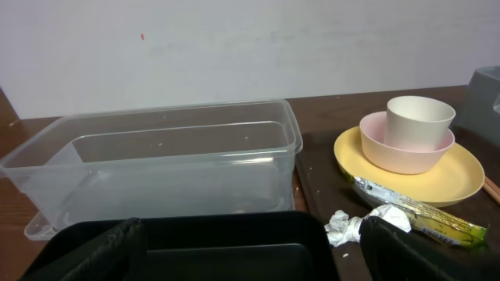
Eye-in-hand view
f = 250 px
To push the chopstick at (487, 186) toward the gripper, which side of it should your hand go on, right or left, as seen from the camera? Right.
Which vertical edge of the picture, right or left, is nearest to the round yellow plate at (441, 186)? Right.
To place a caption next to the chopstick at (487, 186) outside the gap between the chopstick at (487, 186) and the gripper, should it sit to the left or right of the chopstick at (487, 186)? Right.
